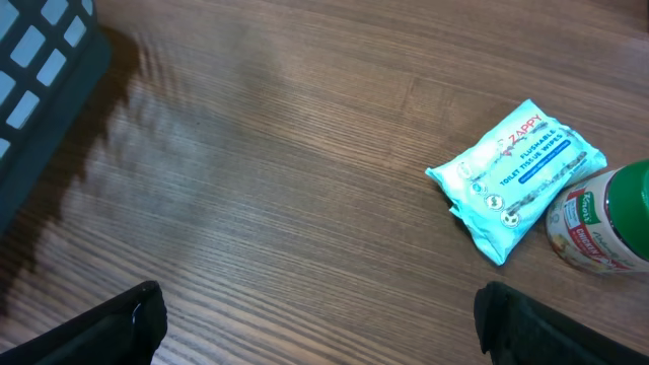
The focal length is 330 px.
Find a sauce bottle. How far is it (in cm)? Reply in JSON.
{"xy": [598, 213], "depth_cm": 20.5}
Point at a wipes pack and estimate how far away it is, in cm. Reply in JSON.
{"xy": [501, 181], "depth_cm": 24.3}
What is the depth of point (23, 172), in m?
0.252
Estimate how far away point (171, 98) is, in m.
0.293
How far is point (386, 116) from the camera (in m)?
0.291
